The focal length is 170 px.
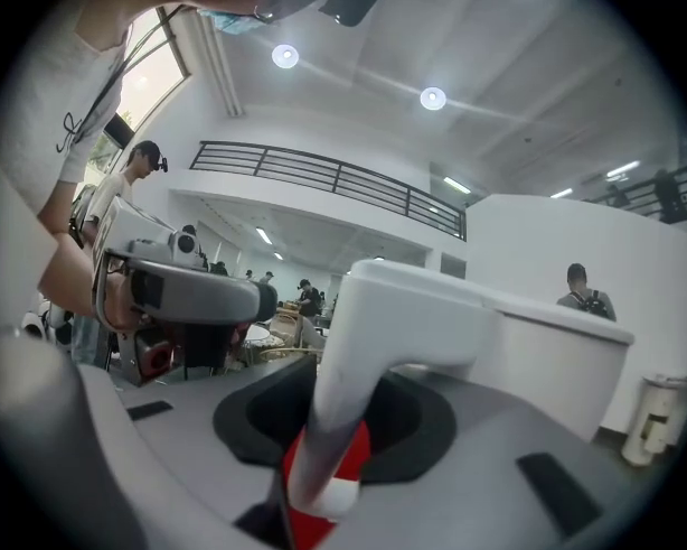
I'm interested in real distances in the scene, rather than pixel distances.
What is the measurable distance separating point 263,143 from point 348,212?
7.558ft

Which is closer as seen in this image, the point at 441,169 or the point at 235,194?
the point at 235,194

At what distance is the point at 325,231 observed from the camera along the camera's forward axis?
11.857ft

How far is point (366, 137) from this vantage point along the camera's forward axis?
317.1cm

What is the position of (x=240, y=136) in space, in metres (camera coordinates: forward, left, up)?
(2.622, 2.163, 2.916)

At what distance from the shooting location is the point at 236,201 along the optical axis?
101.01 inches

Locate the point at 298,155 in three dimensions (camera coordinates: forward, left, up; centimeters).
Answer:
(272.6, 84.4, 224.0)

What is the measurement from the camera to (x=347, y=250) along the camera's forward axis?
4.48m

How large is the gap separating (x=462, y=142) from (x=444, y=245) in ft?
9.28

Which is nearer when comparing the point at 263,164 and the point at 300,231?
the point at 263,164

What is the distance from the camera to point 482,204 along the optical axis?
2.69 m

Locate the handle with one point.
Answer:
[365,351]

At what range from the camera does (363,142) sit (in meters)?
3.13

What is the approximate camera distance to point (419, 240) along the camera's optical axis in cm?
291.3

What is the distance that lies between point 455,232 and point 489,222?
80.1cm

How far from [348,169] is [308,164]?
75.3 cm

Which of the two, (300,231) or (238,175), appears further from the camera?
(300,231)

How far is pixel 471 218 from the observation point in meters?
2.96
